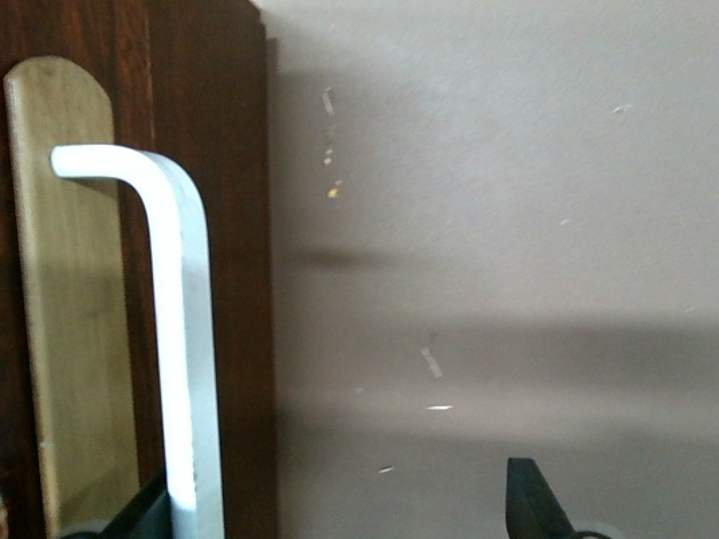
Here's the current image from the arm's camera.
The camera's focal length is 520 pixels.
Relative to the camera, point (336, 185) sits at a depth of 26.9 cm.
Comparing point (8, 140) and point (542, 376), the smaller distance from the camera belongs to point (8, 140).
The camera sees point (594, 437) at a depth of 24.6 cm.
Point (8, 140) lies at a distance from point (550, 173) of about 20.5 cm.
